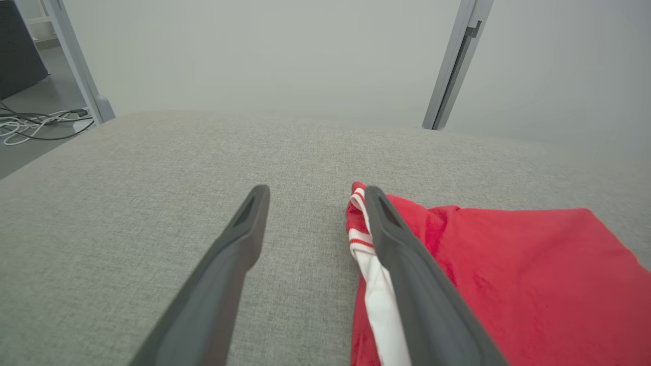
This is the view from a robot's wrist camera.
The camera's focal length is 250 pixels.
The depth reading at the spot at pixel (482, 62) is 582 millimetres.
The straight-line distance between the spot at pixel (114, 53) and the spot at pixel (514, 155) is 966 millimetres.
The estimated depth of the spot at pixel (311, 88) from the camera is 659 millimetres.
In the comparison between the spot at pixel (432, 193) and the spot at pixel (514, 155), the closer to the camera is the spot at pixel (432, 193).
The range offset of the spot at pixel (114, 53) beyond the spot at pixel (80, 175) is 422 millimetres.
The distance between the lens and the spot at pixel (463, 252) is 155 millimetres.
